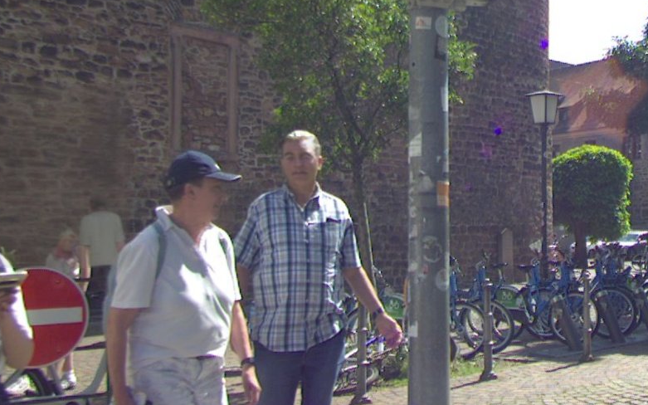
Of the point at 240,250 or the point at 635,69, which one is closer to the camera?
the point at 240,250

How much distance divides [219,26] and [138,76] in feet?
22.5

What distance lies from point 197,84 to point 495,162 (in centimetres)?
869

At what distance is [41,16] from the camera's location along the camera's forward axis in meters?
14.1

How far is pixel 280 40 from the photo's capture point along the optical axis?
727cm

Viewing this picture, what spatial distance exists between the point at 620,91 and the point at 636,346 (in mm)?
6300

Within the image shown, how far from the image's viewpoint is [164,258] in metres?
3.10

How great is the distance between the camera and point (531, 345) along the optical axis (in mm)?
9658

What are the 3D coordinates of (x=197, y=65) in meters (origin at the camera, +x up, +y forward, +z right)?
(2.43, 15.76, -2.27)

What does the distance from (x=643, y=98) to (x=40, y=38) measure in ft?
32.1

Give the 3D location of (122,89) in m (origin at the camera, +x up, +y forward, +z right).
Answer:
(1.87, 14.86, -3.39)

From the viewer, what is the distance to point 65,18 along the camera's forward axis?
46.9 feet

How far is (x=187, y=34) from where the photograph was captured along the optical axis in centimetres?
1560

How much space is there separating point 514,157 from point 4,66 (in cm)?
1276

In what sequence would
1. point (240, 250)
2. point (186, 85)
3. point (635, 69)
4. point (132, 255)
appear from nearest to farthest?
point (132, 255) < point (240, 250) < point (635, 69) < point (186, 85)

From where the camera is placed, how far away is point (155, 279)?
3120 millimetres

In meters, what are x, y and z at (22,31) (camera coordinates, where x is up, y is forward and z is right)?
(2.61, 13.91, -4.67)

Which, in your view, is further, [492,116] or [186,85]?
[492,116]

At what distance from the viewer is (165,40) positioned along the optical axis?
1541cm

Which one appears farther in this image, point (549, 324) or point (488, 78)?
point (488, 78)

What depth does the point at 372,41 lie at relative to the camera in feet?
24.7

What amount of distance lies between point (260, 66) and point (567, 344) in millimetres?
4693

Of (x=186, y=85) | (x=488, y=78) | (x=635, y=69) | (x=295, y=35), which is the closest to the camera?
(x=295, y=35)
